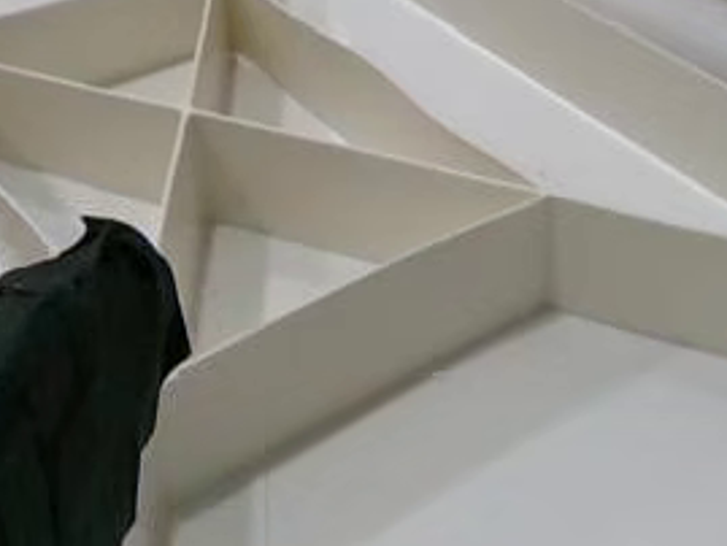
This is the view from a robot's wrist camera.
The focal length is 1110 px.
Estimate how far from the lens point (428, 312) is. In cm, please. Looks like 23.9 cm.
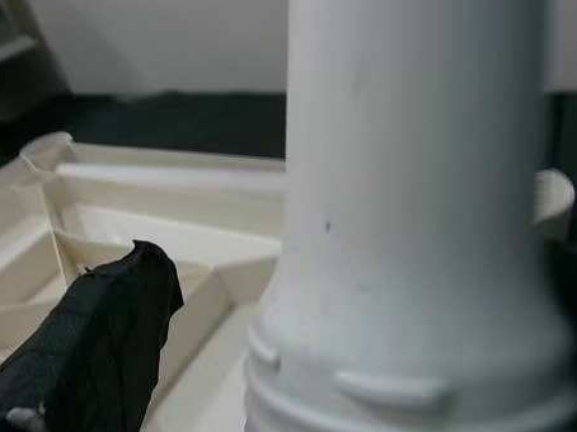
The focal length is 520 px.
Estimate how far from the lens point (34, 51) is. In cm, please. Looks like 79.9 cm.
